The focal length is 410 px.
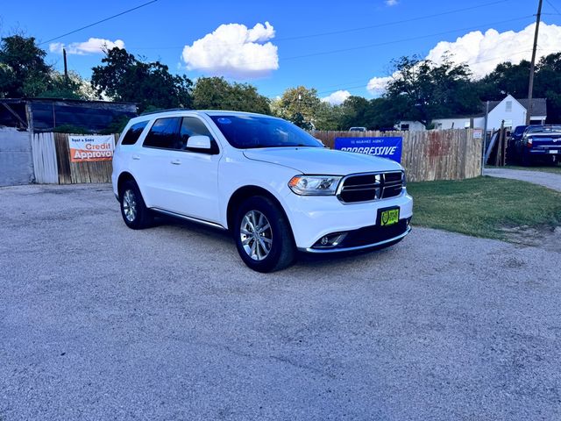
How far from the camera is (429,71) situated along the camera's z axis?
47.8m

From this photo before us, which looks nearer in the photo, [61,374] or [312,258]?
[61,374]

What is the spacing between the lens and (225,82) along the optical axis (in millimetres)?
52969

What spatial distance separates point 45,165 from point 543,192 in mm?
15384

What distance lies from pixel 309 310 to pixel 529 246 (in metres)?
3.86

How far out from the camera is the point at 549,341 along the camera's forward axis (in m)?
3.18

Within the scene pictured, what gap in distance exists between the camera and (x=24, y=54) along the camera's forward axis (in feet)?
90.9

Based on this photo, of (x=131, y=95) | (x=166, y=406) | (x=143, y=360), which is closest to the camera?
(x=166, y=406)

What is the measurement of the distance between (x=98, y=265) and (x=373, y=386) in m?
3.73

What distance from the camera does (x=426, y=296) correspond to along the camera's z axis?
4.05 meters

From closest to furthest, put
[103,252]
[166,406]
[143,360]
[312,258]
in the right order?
[166,406] → [143,360] → [312,258] → [103,252]

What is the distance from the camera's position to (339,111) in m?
73.4

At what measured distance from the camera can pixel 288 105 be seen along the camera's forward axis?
69438 mm

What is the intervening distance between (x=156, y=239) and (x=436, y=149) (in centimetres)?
1049

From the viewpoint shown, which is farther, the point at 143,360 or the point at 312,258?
the point at 312,258

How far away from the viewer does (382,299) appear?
3.97m

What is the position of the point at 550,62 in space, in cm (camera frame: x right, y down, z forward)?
(4166, -2283, 6406)

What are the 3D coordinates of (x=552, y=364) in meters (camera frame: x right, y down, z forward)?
(1.88, 1.06, 2.87)

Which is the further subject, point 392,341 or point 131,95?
point 131,95

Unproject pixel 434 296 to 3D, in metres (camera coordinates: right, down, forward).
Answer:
(1.50, 0.84, 4.03)

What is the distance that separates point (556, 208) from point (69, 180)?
47.4 feet

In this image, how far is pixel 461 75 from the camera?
4878cm

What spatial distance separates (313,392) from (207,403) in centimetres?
65
